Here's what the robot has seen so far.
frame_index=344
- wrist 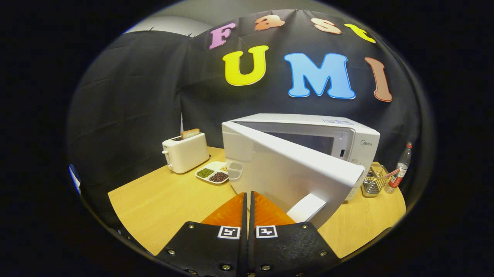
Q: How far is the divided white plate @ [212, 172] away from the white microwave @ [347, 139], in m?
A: About 0.469 m
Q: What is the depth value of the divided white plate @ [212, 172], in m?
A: About 0.480 m
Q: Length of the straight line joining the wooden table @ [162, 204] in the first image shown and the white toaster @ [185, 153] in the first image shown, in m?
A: About 0.261 m
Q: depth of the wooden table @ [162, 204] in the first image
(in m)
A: About 0.282 m
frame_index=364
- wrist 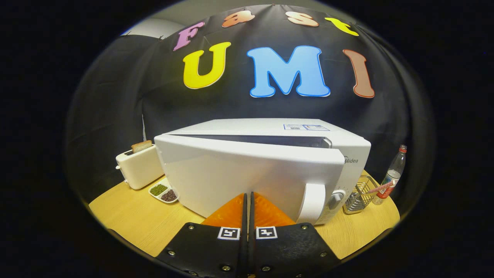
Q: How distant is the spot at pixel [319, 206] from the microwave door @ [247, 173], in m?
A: About 0.082 m
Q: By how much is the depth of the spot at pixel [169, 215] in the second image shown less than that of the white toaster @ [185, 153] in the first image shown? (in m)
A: 0.237 m
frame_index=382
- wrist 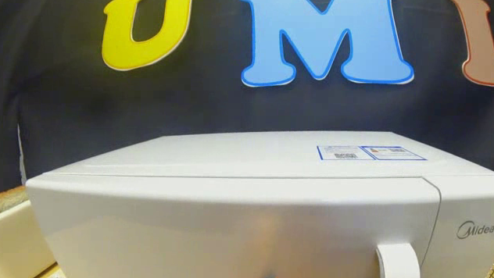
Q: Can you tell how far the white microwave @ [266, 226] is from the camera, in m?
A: About 0.110 m
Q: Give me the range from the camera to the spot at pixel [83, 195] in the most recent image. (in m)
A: About 0.134 m
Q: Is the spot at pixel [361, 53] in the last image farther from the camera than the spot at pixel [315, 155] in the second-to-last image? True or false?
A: True
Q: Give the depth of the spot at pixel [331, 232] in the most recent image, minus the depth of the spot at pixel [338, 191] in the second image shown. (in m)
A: -0.036 m
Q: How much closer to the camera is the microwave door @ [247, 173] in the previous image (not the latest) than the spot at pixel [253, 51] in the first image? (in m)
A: 0.400 m
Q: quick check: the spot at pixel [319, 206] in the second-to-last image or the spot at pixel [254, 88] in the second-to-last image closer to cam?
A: The spot at pixel [319, 206] in the second-to-last image
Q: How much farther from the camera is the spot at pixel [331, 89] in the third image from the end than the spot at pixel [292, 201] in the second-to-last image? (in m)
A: 0.309 m
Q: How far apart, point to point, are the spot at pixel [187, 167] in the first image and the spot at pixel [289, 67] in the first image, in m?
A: About 0.715 m
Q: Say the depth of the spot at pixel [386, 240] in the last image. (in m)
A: About 0.098 m
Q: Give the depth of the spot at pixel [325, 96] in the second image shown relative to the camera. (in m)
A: About 0.387 m
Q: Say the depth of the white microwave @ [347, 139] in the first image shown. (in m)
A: About 0.205 m
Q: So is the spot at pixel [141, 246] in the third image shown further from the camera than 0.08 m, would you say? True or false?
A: True
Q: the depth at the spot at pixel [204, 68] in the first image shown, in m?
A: About 0.673 m
